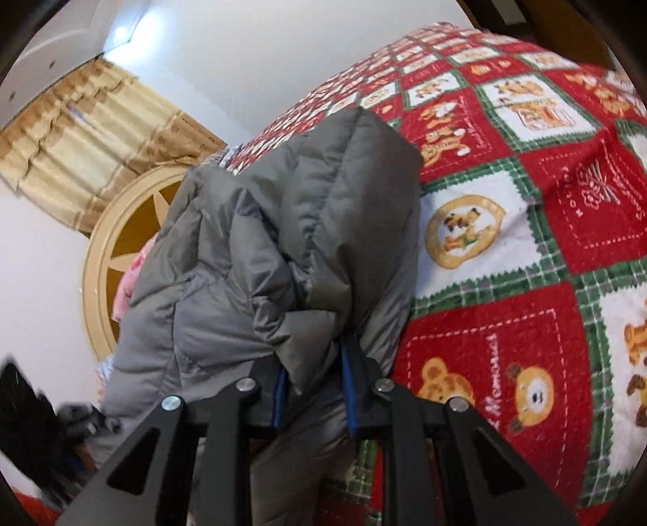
How far into the scene is pixel (347, 341), counting from the camera? (Unit: centimeters)
10.9 cm, roughly.
How far into the scene is pixel (352, 99), counting from the camera? (Unit: centimeters)
38.9 cm, roughly.
How far into the scene is pixel (174, 300), counting from the camera? (Unit: centimeters)
12.7 cm, roughly.
